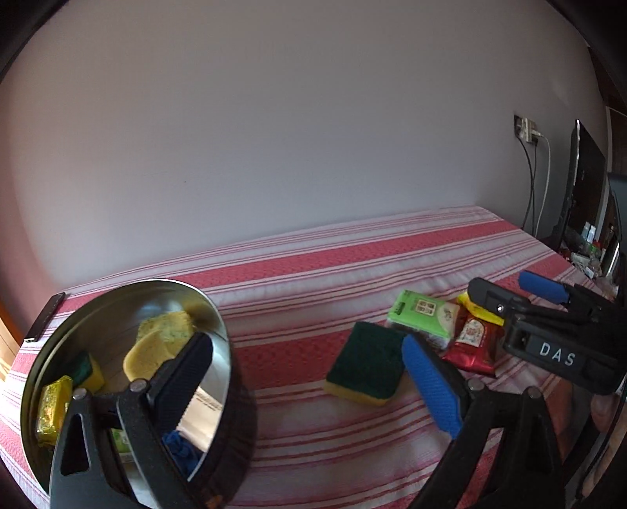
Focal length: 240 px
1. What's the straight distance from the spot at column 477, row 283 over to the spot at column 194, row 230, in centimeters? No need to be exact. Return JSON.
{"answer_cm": 43}
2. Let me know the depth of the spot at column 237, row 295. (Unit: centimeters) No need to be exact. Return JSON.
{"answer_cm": 30}
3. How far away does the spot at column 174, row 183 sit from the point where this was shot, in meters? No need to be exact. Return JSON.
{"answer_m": 0.36}
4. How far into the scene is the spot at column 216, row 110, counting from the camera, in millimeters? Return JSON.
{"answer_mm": 309}
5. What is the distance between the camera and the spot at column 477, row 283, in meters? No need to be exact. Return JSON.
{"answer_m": 0.13}
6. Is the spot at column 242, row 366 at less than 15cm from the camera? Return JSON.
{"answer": false}
